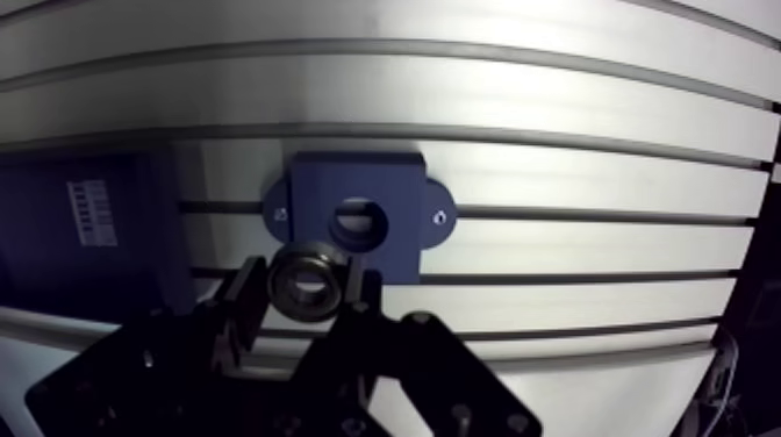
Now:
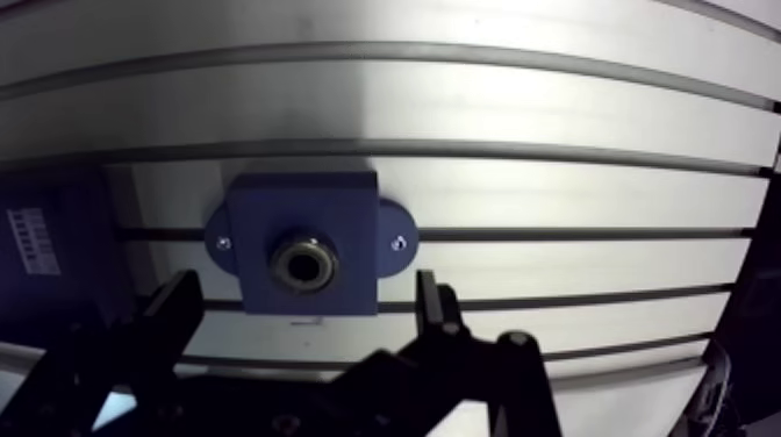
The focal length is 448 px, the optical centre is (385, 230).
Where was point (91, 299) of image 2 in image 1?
[146, 269]
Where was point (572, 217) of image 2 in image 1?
[593, 201]
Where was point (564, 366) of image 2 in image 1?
[585, 343]
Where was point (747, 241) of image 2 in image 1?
[751, 230]
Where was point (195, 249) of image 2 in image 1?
[253, 221]
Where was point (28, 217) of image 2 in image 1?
[89, 189]
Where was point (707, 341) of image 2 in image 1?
[715, 325]
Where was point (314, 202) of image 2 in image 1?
[372, 177]
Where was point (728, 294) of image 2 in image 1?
[734, 280]
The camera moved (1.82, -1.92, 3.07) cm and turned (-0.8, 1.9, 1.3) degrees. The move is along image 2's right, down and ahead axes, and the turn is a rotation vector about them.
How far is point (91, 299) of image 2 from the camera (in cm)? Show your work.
In image 1: (146, 269)
Lens distortion: too large to triangulate
Depth by eye ≈ 25.3 cm
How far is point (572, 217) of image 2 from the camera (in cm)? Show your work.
In image 1: (593, 201)
Lens distortion: too large to triangulate
Depth by eye ≈ 24.8 cm
